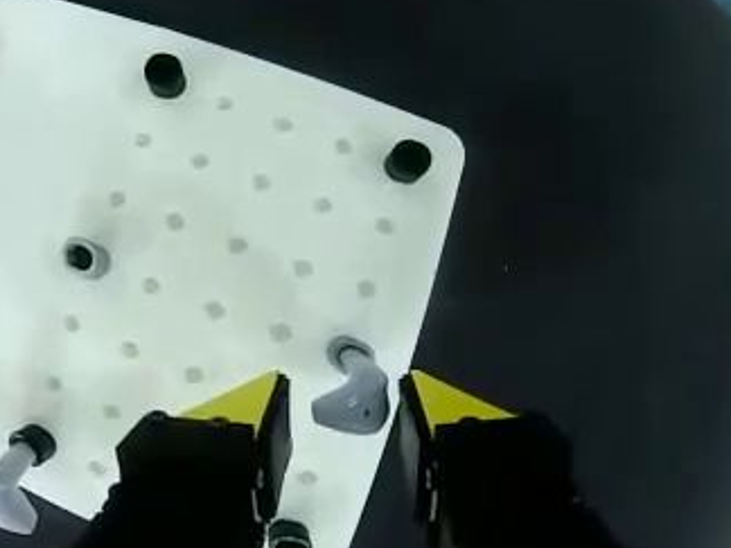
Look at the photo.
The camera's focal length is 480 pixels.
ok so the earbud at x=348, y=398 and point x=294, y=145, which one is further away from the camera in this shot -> point x=294, y=145
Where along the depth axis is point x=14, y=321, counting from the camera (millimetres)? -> ~117 mm
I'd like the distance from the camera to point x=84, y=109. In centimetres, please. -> ~12.6 cm
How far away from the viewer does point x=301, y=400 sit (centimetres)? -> ~13.6 cm
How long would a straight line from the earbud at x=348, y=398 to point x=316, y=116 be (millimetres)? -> ~87 mm
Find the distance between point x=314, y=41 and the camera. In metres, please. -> ~0.150 m
